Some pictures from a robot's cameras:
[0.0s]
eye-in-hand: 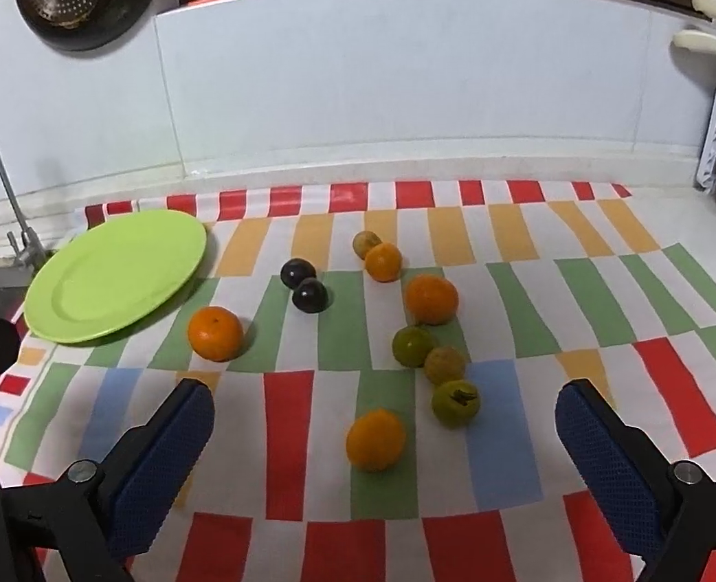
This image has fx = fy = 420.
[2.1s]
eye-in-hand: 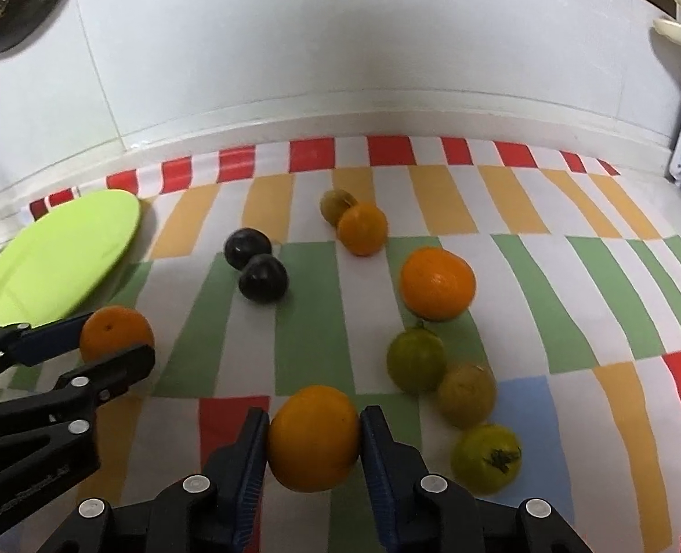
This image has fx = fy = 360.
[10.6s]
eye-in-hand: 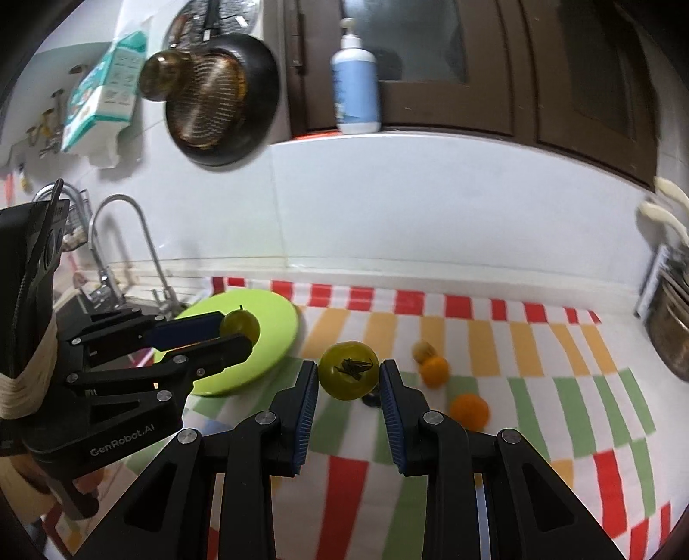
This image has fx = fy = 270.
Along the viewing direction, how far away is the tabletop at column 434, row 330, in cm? 34.1
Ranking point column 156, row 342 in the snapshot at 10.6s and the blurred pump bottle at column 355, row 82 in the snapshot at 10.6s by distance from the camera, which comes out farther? blurred pump bottle at column 355, row 82 in the snapshot at 10.6s
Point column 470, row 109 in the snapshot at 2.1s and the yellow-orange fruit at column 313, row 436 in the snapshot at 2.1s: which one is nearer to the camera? yellow-orange fruit at column 313, row 436 in the snapshot at 2.1s
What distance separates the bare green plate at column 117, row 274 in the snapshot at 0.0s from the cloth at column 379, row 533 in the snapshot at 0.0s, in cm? 35.3
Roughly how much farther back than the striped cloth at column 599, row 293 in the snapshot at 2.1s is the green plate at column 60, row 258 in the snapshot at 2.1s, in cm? 6.1
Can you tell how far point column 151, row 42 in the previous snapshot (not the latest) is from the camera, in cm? 25.1
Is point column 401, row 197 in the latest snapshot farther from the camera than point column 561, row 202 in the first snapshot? no
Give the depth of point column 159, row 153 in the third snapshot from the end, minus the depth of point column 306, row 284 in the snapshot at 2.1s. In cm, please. 25.0
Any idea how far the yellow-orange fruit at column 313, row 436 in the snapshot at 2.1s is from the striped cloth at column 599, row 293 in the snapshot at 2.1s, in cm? 21.1
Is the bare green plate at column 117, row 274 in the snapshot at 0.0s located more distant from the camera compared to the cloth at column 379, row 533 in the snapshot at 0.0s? yes
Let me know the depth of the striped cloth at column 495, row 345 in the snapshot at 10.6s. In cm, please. 30.5
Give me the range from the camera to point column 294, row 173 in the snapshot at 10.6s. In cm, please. 34.7
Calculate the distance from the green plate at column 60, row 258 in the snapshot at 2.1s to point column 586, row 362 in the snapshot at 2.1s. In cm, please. 40.9
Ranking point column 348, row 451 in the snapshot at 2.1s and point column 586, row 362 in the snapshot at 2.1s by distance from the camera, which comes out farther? point column 586, row 362 in the snapshot at 2.1s
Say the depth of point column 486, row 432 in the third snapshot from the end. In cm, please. 24.0
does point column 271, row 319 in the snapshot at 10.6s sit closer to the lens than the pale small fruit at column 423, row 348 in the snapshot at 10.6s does no
